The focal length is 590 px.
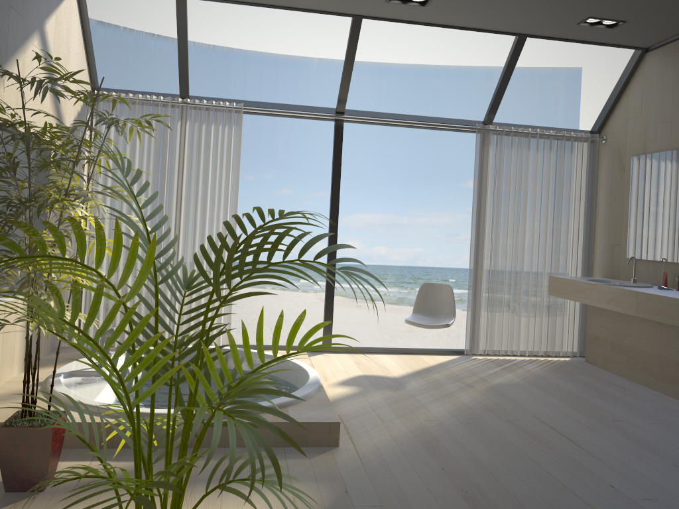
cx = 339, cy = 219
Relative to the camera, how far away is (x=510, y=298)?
536cm

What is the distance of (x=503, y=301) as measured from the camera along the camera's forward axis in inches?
208

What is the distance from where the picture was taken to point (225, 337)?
16.2ft

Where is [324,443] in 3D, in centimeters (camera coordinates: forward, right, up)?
(296, -8, -113)

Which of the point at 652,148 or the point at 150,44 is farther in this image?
the point at 150,44

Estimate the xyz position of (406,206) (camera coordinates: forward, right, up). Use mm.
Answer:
(15560, 1767, 341)

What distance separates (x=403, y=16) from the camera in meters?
4.51

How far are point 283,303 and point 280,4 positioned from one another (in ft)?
38.2

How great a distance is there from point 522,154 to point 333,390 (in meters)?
2.78

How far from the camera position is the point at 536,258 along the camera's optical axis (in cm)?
536

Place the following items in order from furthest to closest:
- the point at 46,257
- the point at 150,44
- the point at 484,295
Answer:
1. the point at 150,44
2. the point at 484,295
3. the point at 46,257

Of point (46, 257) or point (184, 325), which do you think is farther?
point (184, 325)

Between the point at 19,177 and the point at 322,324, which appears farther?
the point at 19,177

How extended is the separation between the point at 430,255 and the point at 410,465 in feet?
42.3

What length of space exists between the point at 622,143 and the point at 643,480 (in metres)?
3.30

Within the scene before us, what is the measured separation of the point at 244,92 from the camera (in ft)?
49.7

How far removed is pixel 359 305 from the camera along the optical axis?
15.5 meters

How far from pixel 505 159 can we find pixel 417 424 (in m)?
2.83

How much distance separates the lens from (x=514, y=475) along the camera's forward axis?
273cm

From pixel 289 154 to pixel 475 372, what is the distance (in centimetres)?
1132

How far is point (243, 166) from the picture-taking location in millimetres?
15136

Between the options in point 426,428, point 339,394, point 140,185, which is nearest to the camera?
point 426,428

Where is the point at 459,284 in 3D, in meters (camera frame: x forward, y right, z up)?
(15.43, 3.15, -1.72)
